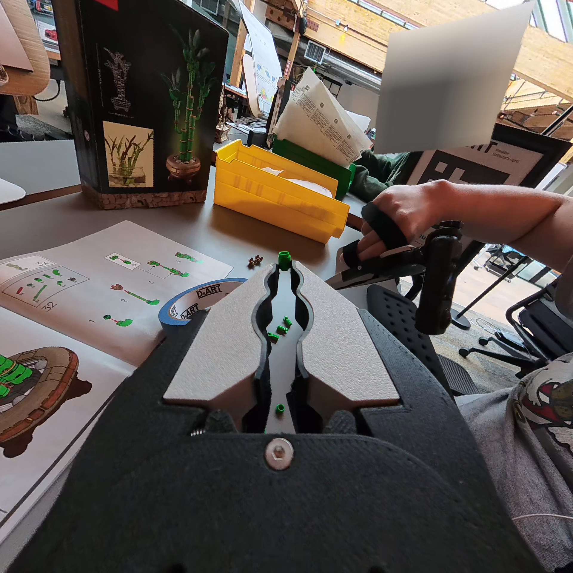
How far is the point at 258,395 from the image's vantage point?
7.5 cm

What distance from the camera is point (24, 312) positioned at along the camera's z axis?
0.209 m

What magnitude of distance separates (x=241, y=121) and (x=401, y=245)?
1308 mm

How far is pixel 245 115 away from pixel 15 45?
15.199ft

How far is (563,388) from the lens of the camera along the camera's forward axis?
258 mm

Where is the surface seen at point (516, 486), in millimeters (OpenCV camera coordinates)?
(229, 199, 240)

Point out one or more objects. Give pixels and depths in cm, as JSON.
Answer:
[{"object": "yellow bin", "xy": [279, 198], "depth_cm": 49.3}, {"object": "grey table", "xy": [192, 226], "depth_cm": 41.4}, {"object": "blue tape roll", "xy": [192, 305], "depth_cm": 26.5}, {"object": "dark lego box", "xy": [145, 108], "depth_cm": 32.7}, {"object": "open instruction booklet", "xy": [93, 288], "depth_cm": 24.9}]

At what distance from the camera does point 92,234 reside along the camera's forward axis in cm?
31.3

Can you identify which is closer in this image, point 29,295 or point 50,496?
point 50,496

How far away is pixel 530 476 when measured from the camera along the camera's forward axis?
24.2cm

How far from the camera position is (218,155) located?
448mm

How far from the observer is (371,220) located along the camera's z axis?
0.313 meters

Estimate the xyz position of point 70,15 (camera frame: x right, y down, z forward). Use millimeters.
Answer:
(-221, -277, 246)

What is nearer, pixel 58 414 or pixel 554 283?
pixel 58 414

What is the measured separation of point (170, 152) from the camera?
386 mm

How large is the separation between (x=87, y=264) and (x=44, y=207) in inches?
5.26

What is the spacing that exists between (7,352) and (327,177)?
657mm

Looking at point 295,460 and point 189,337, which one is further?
point 189,337
